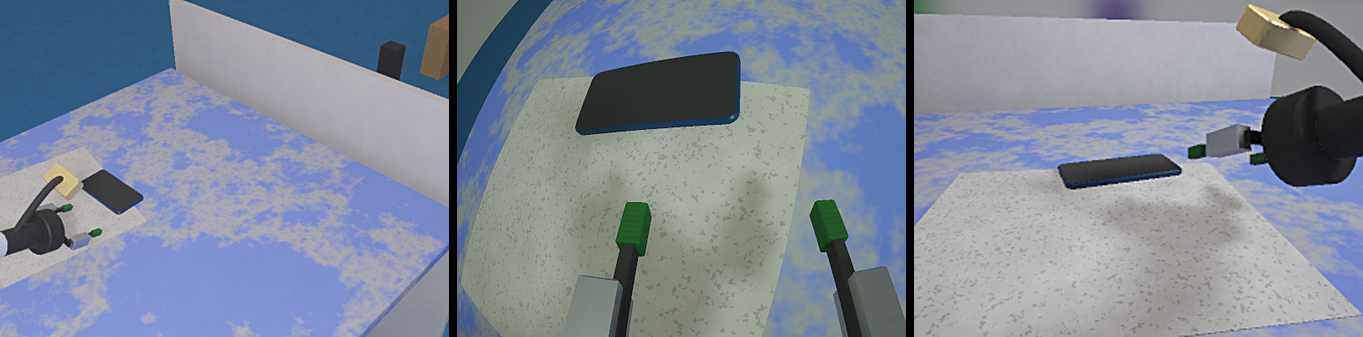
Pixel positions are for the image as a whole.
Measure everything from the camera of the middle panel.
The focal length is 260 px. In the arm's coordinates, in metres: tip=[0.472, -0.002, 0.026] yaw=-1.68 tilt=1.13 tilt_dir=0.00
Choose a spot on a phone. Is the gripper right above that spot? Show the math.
Phone: at (664, 95)
Where the gripper would land if it went straight down: (743, 227)
Gap right in the image: about -0.060 m
Gap up in the image: about 0.110 m
Image right, in the arm's axes = (cos(yaw), sin(yaw)) = (cos(-1.68), sin(-1.68)) = (-0.109, -0.994)
Image up, in the arm's axes = (-sin(yaw), cos(yaw)) = (0.994, -0.109)
Move = gap right * image right + gap up * image up = -0.060 * (-0.109, -0.994) + 0.110 * (0.994, -0.109) = (0.116, 0.048) m
New position = tip + move = (0.472, -0.002) + (0.116, 0.048) = (0.588, 0.046) m
Length of the move = sqrt(0.116^2 + 0.048^2) = 0.126 m
Lined up (within 0.02 m)? 0.126 >= 0.02, so no
